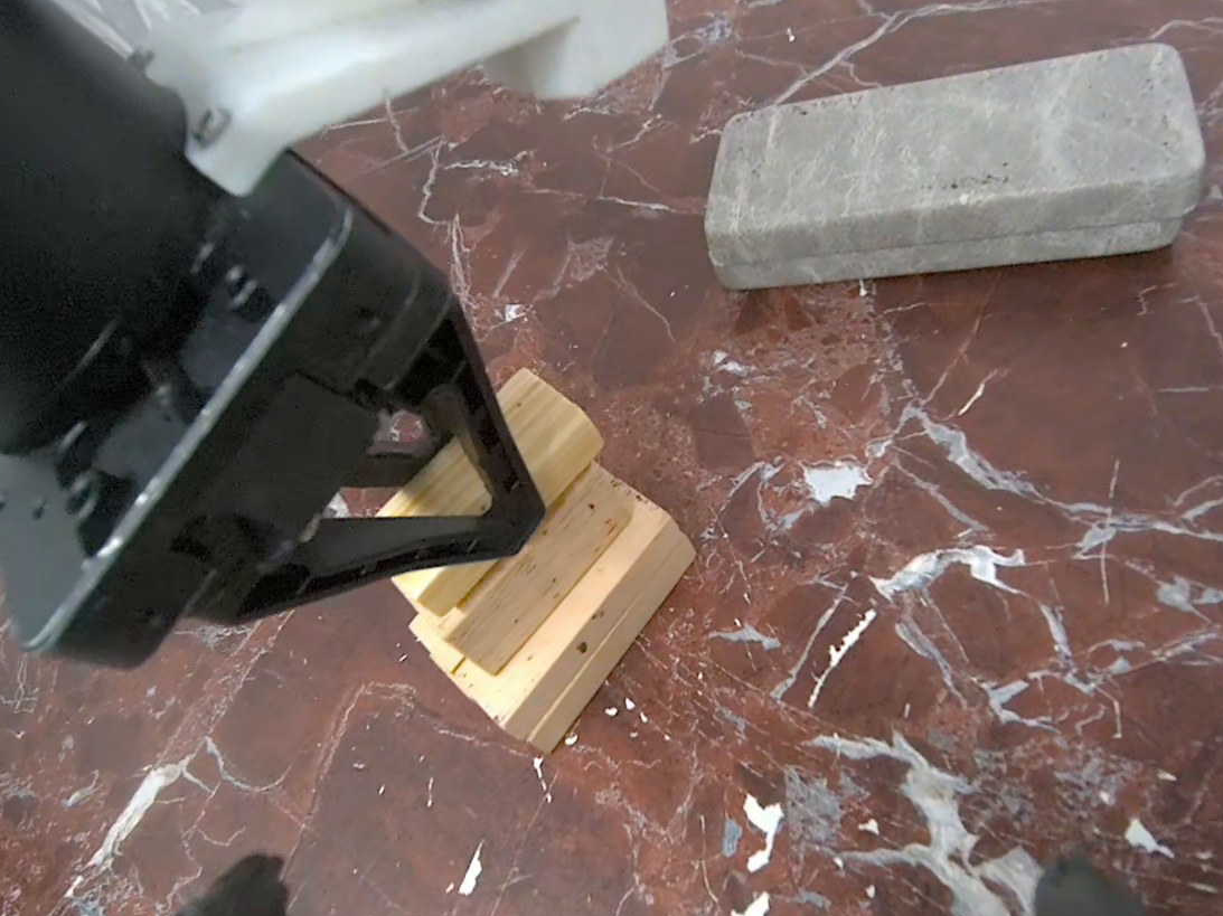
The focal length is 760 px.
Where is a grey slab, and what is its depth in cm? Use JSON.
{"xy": [955, 160], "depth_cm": 26.1}
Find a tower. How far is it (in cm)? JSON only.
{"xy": [561, 598], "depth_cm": 22.4}
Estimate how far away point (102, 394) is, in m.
0.102
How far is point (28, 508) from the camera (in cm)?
10.3
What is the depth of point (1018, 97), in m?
0.266
